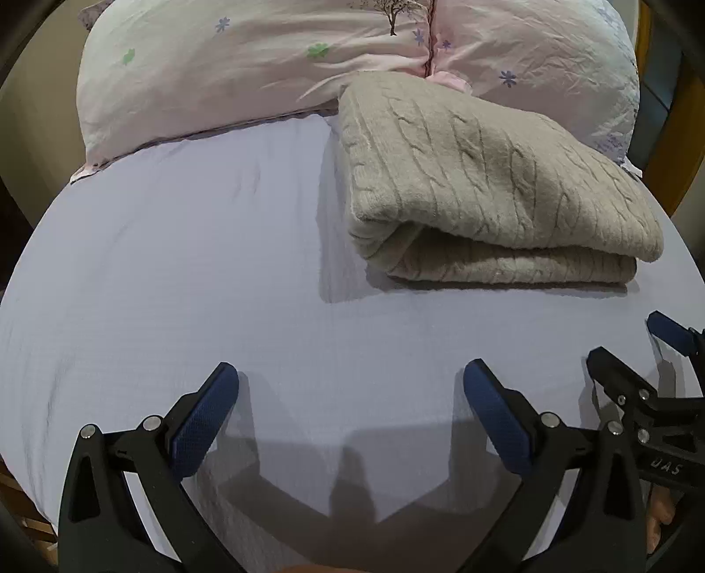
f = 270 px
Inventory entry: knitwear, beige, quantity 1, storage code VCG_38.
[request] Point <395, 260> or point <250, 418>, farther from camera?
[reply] point <395, 260>
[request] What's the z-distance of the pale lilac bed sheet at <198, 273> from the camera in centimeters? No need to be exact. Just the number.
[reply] 14
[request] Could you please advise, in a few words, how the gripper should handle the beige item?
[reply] Grip gently, without snagging the fabric.
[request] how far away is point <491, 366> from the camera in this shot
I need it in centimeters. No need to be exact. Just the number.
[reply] 12
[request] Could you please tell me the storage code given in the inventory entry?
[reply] The storage code is VCG_38.
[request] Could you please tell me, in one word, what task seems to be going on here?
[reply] Folding
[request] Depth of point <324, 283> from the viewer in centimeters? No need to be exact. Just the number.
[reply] 14
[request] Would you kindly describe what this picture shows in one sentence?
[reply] A folded beige cable-knit item lies on a pale lilac sheet in front of floral-patterned pillows, with dark gripper fingers with blue pads in the foreground.
